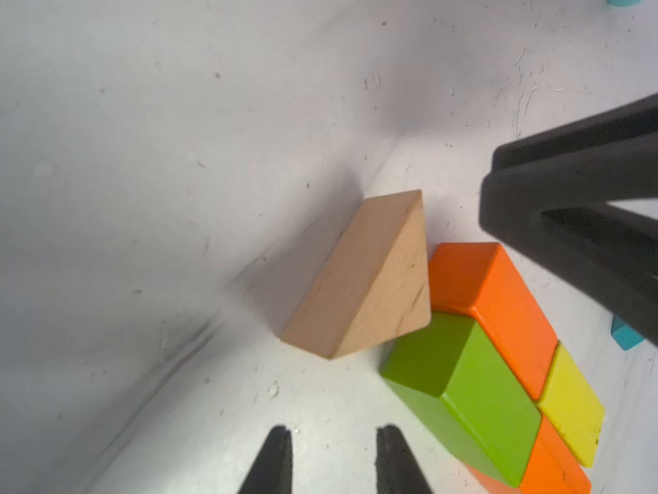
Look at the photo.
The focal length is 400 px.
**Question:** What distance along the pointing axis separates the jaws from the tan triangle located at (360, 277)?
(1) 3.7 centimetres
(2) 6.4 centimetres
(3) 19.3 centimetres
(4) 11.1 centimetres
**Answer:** 1

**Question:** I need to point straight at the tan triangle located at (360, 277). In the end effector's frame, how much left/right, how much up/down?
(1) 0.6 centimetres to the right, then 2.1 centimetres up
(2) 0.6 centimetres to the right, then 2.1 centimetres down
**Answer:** 1

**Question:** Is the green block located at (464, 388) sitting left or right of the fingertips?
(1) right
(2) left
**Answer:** 1

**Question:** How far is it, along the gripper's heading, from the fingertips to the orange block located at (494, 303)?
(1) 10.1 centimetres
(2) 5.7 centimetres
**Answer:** 2

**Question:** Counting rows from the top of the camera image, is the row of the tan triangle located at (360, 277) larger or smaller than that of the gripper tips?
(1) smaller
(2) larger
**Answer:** 1

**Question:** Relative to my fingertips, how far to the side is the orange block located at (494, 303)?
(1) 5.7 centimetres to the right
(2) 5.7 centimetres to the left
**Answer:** 1

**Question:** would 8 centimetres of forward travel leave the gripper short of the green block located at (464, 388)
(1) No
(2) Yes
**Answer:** 1

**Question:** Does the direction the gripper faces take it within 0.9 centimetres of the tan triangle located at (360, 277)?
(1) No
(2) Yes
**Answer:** 1

